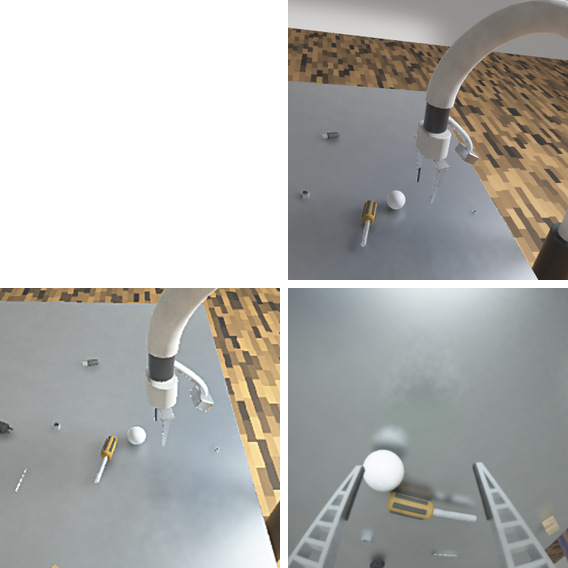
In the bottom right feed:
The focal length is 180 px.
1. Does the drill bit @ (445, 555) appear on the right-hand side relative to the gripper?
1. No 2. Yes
2.
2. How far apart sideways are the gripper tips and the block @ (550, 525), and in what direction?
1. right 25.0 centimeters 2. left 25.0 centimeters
1.
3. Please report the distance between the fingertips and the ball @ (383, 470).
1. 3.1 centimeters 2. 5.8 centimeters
2.
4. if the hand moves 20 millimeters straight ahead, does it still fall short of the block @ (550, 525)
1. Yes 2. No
1.
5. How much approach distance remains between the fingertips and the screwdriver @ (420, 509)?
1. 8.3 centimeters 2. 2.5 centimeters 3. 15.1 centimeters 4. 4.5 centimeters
4.
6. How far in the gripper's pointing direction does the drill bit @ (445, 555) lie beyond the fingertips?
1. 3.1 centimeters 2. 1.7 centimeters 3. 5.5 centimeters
3.
